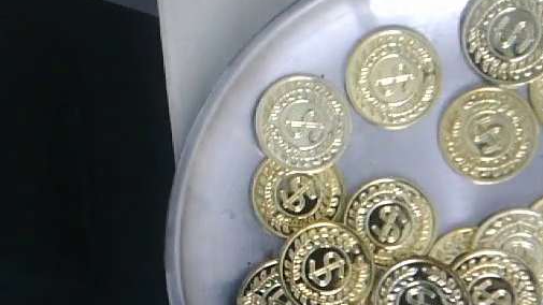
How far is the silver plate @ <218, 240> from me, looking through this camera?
0.191 metres
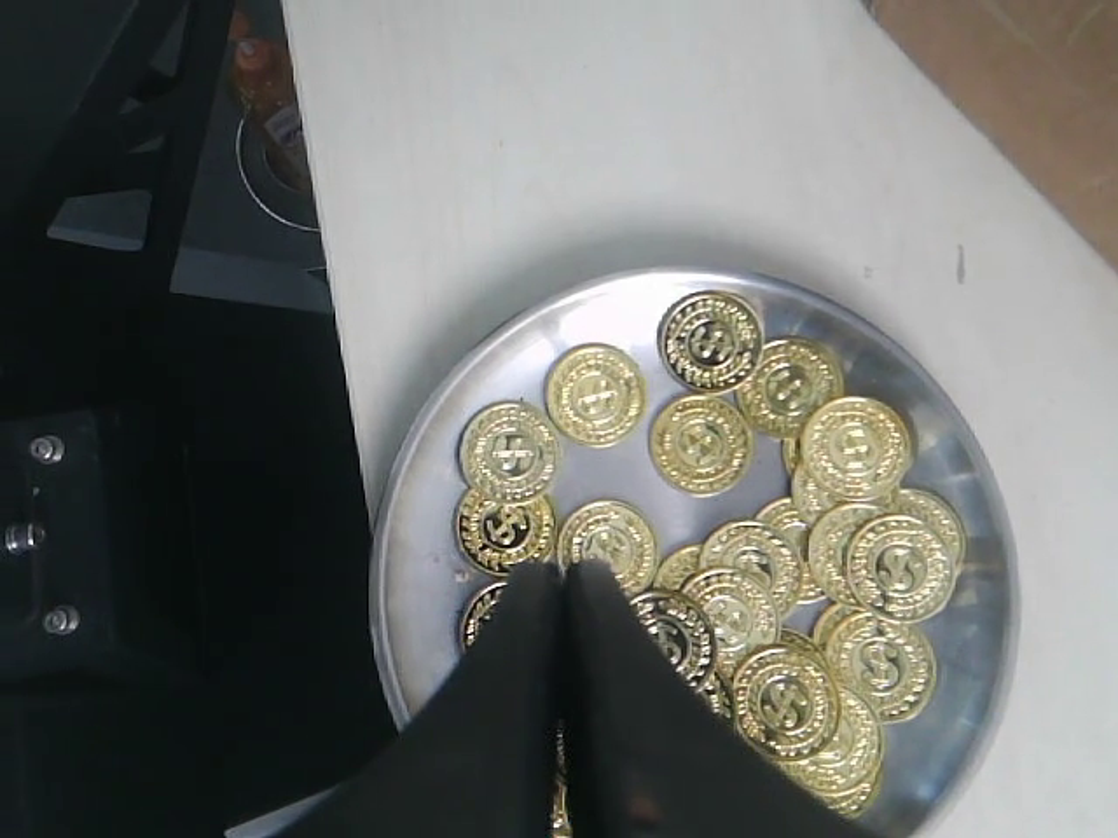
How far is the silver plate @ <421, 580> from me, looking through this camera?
0.281 metres
